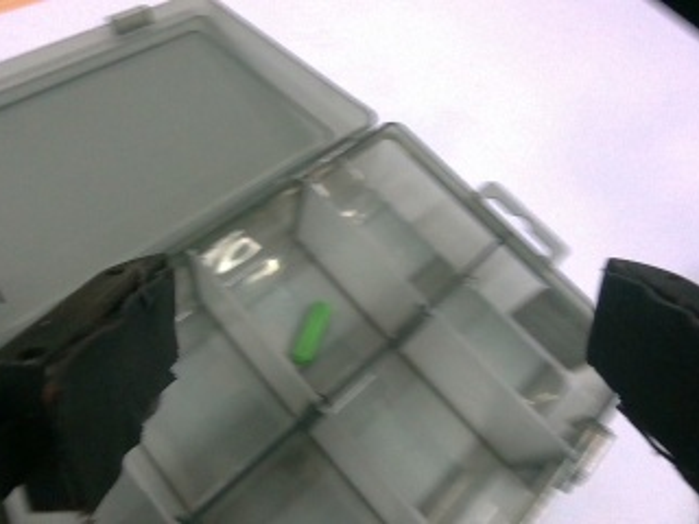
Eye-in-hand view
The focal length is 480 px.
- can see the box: Yes.
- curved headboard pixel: No curved headboard visible.
